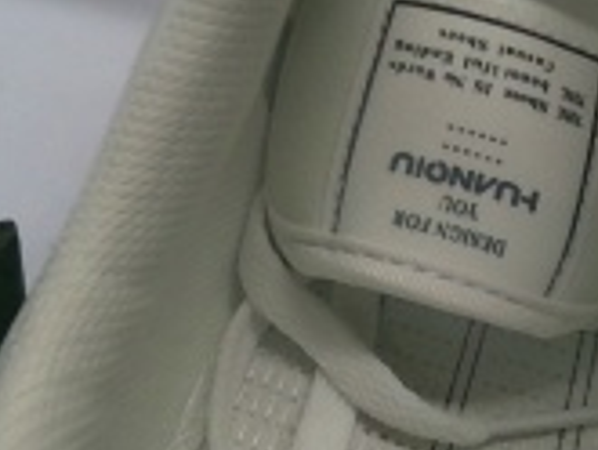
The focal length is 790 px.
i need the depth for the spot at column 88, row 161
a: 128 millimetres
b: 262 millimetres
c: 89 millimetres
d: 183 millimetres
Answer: d: 183 millimetres
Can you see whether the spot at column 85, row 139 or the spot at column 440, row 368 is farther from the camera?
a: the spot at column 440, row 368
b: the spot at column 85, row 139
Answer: b: the spot at column 85, row 139
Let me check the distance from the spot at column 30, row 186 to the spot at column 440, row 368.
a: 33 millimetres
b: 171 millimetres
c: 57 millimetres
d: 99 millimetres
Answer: d: 99 millimetres
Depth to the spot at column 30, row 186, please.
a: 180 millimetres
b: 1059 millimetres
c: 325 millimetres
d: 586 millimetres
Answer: a: 180 millimetres
